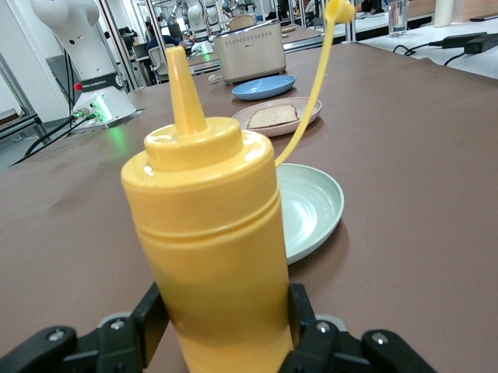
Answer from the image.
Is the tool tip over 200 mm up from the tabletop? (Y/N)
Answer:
N
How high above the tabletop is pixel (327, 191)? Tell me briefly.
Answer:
Its height is 15 mm.
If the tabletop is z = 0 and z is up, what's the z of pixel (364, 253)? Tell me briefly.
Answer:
Its height is 0 mm.
